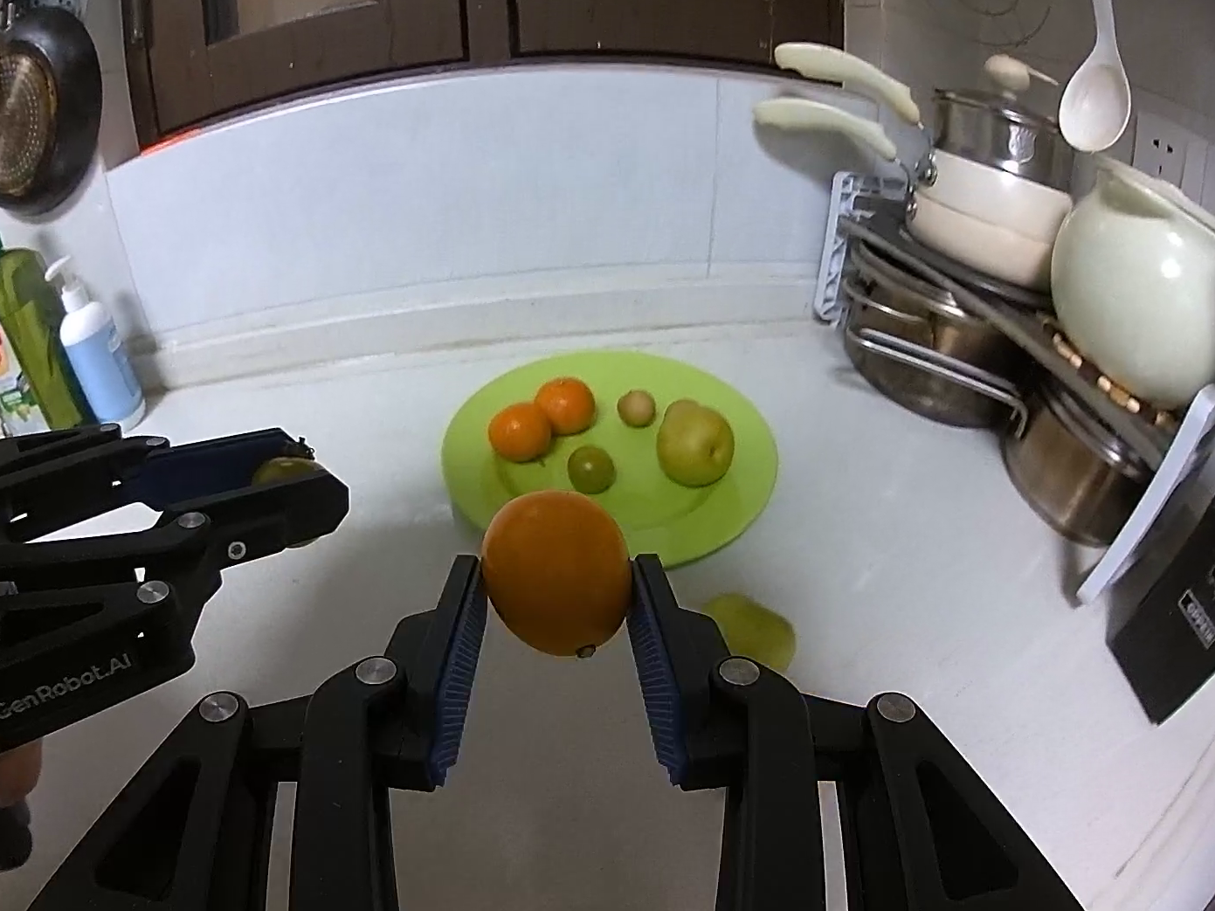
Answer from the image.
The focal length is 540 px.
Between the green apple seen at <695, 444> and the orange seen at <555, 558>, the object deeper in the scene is the green apple.
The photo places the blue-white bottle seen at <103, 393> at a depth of 15.0in.
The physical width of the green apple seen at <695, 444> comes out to 1.9in.
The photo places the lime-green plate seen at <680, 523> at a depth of 11.6in.
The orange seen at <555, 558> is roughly 1.2in across.
